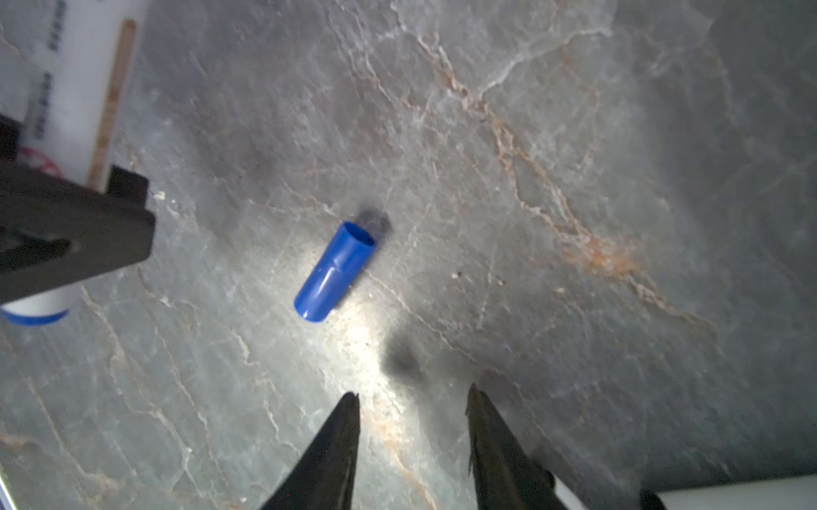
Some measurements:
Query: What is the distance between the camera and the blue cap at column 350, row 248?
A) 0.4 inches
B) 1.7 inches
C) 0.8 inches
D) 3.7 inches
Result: D) 3.7 inches
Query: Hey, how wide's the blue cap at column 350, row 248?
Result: 0.5 inches.
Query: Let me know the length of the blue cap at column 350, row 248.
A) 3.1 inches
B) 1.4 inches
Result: B) 1.4 inches
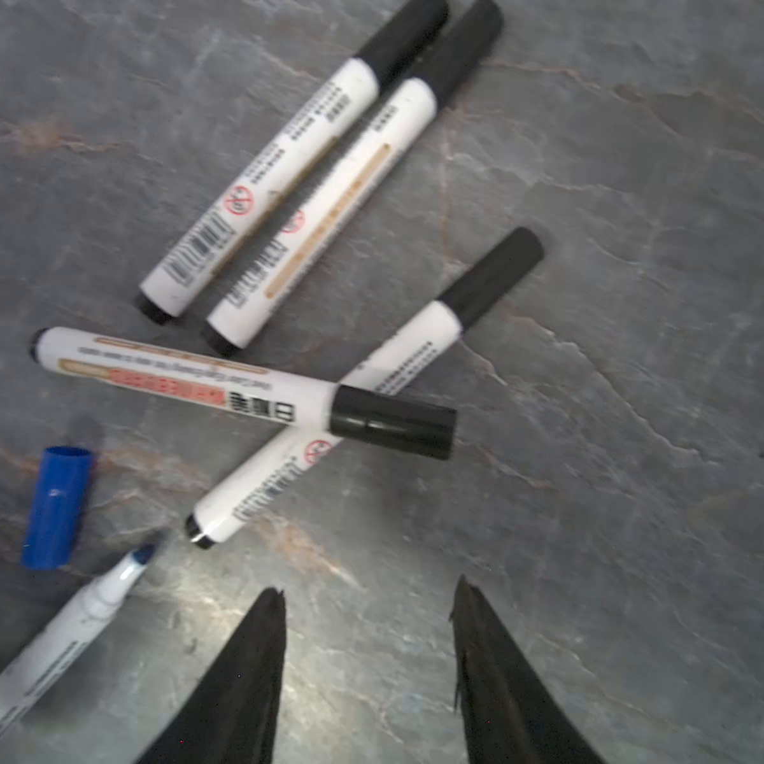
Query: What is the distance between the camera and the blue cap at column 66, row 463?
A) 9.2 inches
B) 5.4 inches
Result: B) 5.4 inches
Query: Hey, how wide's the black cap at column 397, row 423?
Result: 0.5 inches.
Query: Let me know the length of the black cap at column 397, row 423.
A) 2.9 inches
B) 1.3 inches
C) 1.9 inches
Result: B) 1.3 inches
